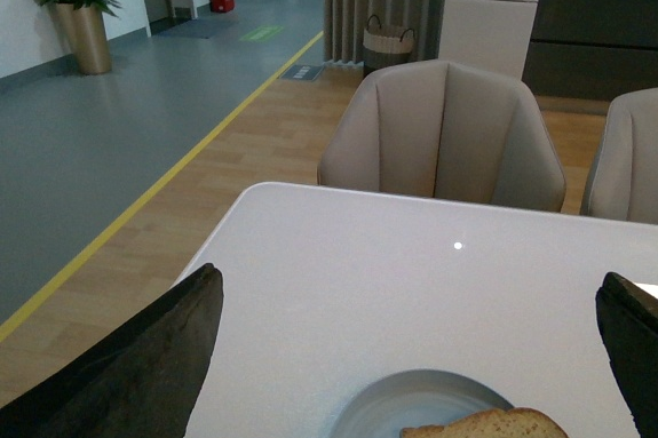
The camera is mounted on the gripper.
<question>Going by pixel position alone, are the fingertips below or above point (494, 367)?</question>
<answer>Above</answer>
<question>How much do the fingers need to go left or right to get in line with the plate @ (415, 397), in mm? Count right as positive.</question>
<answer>42</answer>
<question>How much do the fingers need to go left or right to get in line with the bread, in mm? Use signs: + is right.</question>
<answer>123</answer>
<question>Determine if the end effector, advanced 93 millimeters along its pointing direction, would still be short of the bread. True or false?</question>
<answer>True</answer>
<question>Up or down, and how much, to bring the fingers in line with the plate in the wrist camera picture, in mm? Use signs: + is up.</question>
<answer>-334</answer>
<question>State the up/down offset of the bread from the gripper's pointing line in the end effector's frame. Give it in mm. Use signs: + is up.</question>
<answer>-304</answer>
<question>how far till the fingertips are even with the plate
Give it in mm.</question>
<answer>206</answer>
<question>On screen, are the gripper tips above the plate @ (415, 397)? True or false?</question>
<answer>True</answer>
